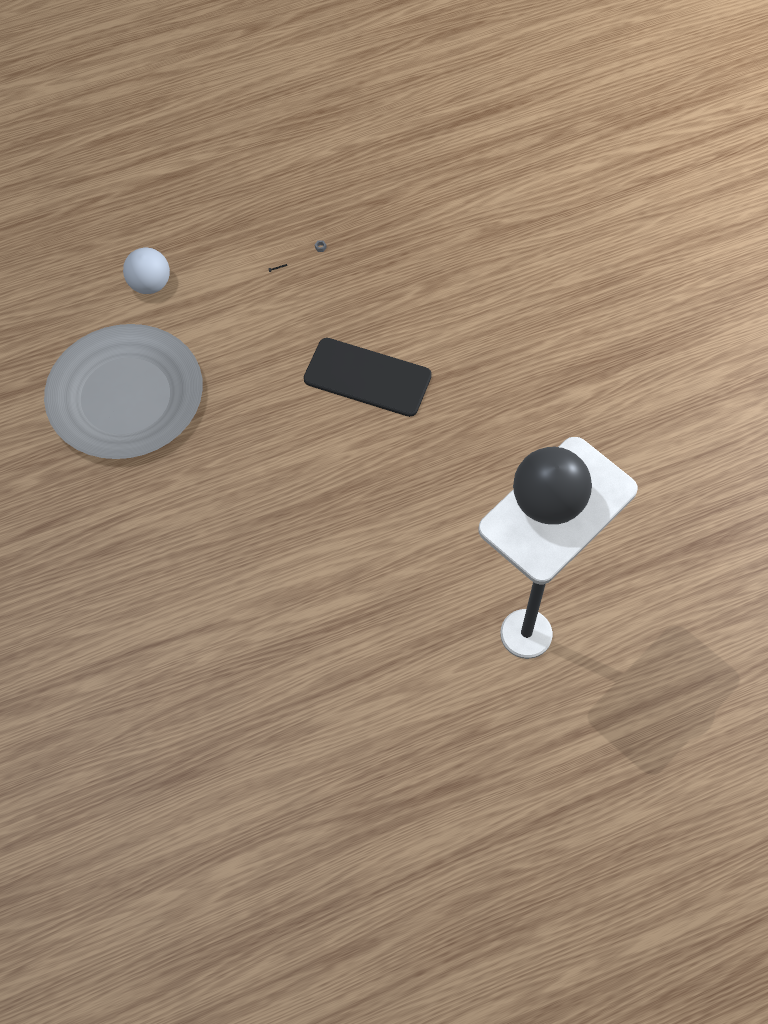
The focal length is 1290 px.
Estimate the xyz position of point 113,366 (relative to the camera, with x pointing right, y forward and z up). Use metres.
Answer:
(-0.328, 1.564, 0.176)

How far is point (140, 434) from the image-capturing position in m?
1.52

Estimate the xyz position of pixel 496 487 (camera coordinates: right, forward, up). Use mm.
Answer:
(130, 1492, 28)

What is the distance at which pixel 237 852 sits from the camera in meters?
1.31

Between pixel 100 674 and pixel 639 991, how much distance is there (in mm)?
641

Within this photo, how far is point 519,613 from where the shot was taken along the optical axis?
141.4 centimetres

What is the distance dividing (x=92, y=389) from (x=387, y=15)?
0.72m

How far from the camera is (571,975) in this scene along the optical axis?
1253 millimetres

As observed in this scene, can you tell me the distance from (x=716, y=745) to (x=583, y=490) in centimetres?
42.3

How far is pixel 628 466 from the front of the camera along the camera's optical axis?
4.932 feet

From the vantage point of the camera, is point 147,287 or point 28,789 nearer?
point 28,789

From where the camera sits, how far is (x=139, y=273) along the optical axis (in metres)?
1.57

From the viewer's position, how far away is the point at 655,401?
1.54m

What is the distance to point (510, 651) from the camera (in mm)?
1396

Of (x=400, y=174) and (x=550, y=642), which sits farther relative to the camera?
(x=400, y=174)

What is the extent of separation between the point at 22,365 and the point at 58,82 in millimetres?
461

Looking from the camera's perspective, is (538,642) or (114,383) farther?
(114,383)
